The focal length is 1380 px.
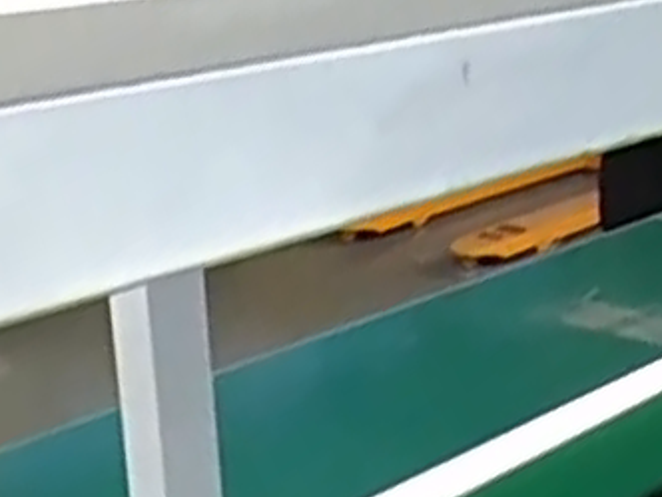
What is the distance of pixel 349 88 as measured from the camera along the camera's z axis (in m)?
0.31

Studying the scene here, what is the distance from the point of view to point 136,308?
0.77m

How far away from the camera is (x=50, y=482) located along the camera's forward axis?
3.171 ft

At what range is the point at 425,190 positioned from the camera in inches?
12.77

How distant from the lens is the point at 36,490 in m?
0.96

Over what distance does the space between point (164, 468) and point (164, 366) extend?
6.0 cm

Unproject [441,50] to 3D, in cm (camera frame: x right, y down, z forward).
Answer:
(2.6, -4.6, 32.0)

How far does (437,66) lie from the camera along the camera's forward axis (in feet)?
1.05

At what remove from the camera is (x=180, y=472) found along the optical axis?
790mm

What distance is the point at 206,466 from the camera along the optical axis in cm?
79.8

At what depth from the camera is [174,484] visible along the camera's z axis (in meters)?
0.79

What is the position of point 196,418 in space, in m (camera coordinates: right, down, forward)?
(-0.076, 0.096, 0.787)

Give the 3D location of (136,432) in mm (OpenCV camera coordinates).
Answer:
(-110, 104, 791)
